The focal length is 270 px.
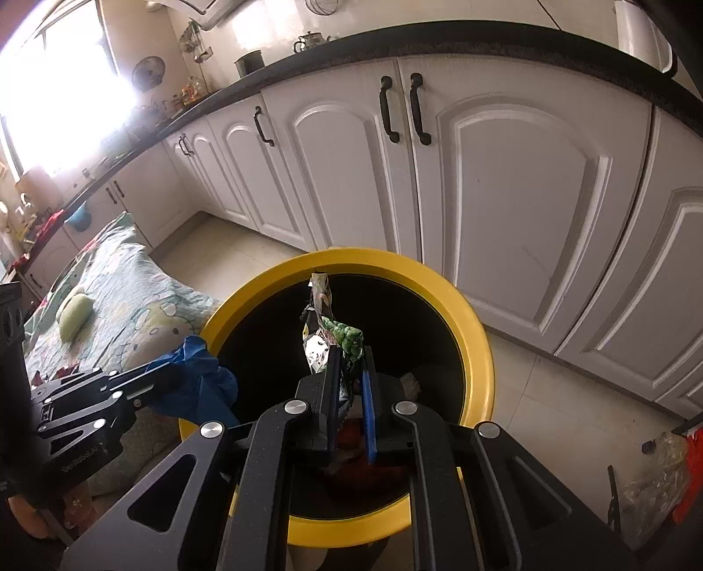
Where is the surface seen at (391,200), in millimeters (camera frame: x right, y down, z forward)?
(89, -188, 550)

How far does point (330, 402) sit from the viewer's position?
8.2 cm

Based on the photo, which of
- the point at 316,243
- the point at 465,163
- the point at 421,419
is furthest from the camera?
the point at 316,243

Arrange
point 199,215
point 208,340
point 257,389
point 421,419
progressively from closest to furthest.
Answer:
1. point 421,419
2. point 208,340
3. point 257,389
4. point 199,215

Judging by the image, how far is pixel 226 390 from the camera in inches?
6.06

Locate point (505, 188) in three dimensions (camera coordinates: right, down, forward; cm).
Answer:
(25.0, -16.0, 35.8)

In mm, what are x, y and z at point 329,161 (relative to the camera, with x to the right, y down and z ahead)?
(-47, -294, 578)

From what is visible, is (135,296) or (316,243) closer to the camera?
(135,296)

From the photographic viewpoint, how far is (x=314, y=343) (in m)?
0.142

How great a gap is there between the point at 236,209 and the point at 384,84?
39.62 inches

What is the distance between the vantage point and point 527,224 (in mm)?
372

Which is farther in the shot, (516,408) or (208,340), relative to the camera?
(516,408)

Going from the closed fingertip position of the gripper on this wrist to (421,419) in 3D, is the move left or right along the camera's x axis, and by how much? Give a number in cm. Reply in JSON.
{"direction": "right", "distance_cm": 2.1}

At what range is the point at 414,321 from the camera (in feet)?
0.857

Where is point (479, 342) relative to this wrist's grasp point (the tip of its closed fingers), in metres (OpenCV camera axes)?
(0.094, 0.003, 0.050)

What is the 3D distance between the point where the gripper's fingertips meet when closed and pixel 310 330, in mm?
31

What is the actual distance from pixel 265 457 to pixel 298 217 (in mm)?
856

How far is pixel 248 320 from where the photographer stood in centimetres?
27.9

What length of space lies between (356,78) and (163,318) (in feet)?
1.546

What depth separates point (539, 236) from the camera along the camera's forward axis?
36.9cm

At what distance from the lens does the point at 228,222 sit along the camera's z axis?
1.513 m

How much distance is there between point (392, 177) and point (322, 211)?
0.299 metres

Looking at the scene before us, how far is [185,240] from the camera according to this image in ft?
5.091

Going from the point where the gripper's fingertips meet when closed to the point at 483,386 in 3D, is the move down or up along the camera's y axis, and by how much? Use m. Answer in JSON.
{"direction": "down", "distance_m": 0.030}

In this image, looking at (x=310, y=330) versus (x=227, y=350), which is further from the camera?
(x=227, y=350)

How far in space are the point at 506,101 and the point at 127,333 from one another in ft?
1.782

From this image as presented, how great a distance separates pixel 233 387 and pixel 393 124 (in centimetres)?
45.8
